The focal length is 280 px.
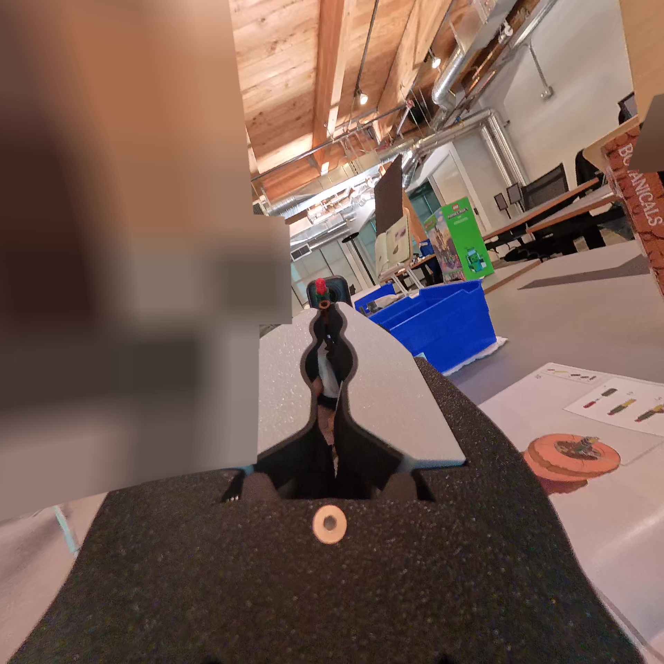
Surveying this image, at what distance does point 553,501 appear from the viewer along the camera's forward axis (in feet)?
0.582

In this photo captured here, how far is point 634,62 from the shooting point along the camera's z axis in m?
0.284

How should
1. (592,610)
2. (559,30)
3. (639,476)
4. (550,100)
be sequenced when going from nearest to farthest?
(592,610) → (639,476) → (559,30) → (550,100)

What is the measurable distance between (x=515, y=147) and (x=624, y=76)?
5.164 feet

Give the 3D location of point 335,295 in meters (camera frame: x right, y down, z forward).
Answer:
(0.004, -0.039, 0.296)

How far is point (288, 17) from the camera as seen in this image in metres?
2.615

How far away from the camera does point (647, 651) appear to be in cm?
11.0

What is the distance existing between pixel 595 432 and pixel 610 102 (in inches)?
217.79

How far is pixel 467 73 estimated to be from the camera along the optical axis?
435.7 centimetres

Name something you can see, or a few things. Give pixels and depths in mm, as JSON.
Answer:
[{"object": "grey table", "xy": [574, 323], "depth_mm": 377}, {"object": "green lego box", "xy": [463, 240], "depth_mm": 901}]

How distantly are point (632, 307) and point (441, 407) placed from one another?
433 mm

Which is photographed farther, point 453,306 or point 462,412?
point 453,306

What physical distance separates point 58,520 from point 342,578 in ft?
0.708

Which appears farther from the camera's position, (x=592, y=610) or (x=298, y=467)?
(x=298, y=467)

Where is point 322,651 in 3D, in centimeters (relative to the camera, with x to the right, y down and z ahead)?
(-0.1, 4.2, 3.7)

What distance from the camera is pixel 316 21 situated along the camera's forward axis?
279.5 centimetres

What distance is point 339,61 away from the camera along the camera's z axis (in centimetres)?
290.2

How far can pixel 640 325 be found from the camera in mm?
302
